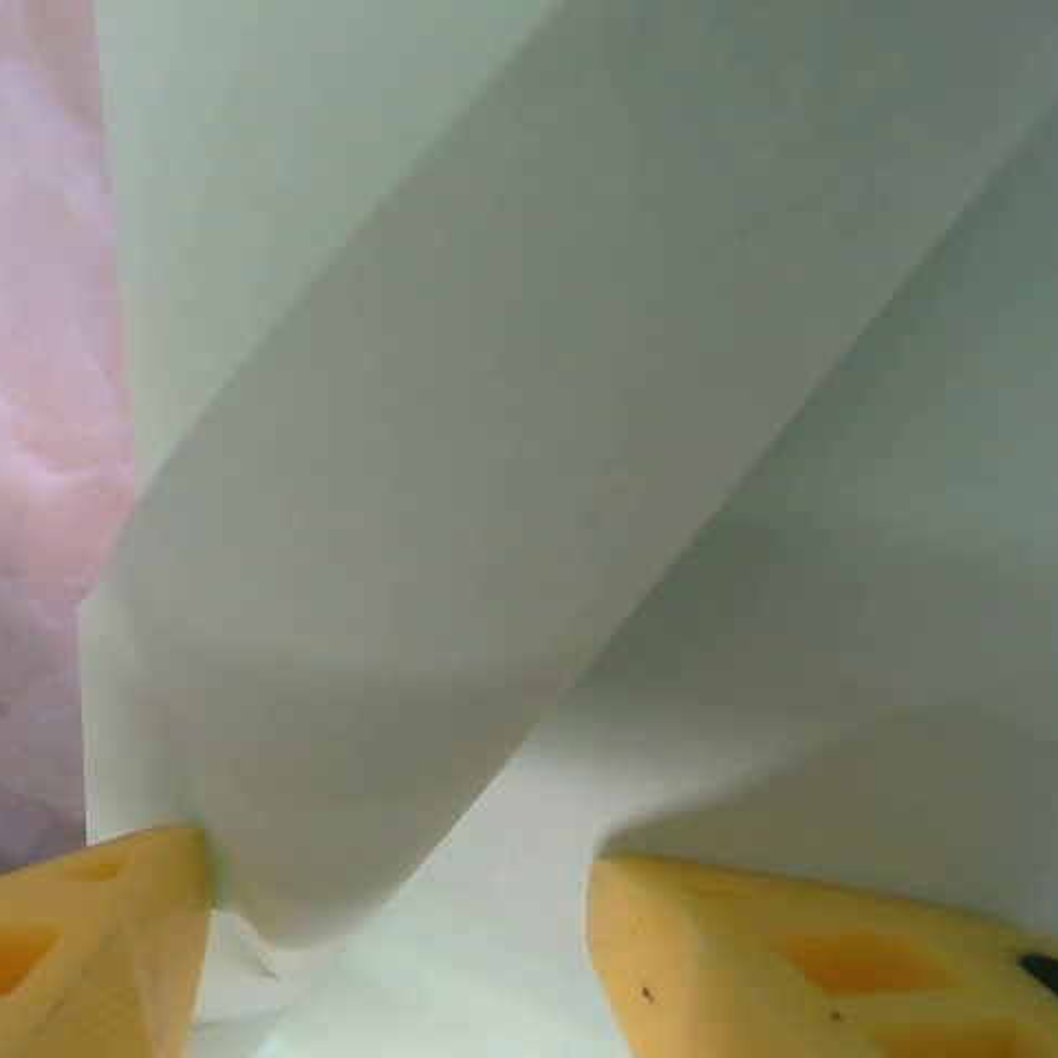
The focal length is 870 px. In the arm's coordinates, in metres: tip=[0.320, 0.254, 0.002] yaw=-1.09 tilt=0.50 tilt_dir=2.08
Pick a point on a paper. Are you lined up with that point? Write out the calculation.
Paper: pixel (516, 369)
Where the gripper would land: (423, 865)
Gap right in the picture ≈ 0.009 m
Gap up in the picture ≈ 0.056 m
Picture right, in the arm's axes = (cos(yaw), sin(yaw)) = (cos(-1.09), sin(-1.09)) = (0.462, -0.887)
Picture up, in the arm's axes = (-sin(yaw), cos(yaw)) = (0.887, 0.462)
Move = gap right × picture right + gap up × picture up = 0.009 × (0.462, -0.887) + 0.056 × (0.887, 0.462) = (0.054, 0.018) m
Target = tip + move = (0.320, 0.254) + (0.054, 0.018) = (0.374, 0.272) m
Distance to move = √(0.054² + 0.018²) = 0.057 m
Lined up (within 0.02 m)? 0.057 ≥ 0.02, so no
